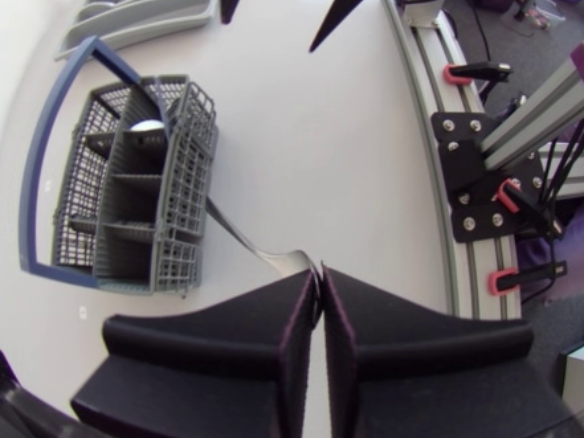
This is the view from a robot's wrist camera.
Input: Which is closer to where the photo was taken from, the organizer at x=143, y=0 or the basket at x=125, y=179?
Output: the basket
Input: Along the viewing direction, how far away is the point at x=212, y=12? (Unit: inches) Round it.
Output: 16in
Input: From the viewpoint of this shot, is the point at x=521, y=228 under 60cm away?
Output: yep
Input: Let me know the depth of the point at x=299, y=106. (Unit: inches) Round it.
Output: 15in
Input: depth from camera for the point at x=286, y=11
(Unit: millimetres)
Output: 417mm
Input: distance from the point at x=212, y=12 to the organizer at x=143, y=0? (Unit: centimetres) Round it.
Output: 17cm
